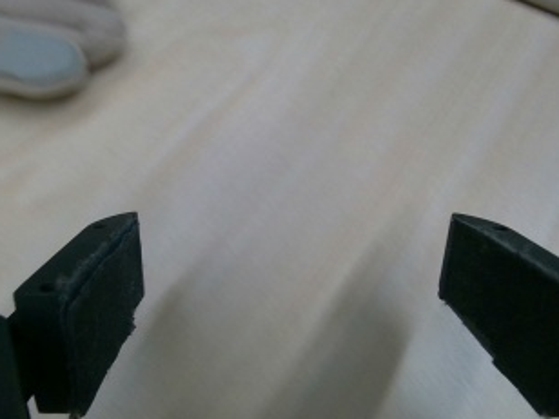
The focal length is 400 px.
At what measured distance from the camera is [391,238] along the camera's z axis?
0.130 metres

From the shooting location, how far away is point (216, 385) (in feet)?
0.351

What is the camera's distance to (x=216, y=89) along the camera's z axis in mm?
152

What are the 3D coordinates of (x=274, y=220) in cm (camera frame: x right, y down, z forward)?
(-0.2, 0.4, 13.0)

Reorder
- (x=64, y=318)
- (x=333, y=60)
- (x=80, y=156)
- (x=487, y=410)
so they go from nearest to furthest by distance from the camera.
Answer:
(x=64, y=318)
(x=487, y=410)
(x=80, y=156)
(x=333, y=60)

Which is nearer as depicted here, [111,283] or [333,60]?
[111,283]

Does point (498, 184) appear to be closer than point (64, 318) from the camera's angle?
No

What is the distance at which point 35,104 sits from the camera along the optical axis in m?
0.142

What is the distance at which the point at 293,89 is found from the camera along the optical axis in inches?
6.10

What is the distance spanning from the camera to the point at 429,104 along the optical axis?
0.157 m

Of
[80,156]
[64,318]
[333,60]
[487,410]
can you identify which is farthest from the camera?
[333,60]

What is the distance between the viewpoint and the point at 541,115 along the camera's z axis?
15.8cm

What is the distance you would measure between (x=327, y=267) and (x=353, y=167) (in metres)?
0.039

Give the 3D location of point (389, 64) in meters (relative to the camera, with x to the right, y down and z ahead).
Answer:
(0.045, -0.060, 0.165)

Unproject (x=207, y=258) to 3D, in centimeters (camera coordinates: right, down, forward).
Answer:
(-2.3, 1.5, 12.2)

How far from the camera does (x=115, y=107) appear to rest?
0.474 feet

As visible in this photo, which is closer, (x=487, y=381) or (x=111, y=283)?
(x=111, y=283)

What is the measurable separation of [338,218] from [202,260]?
0.046 metres

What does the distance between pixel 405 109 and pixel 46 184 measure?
0.133 meters

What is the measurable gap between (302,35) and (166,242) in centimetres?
10.7

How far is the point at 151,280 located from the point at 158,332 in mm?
16

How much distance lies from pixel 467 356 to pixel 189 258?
3.42 inches

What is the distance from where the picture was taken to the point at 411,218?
13.4 cm
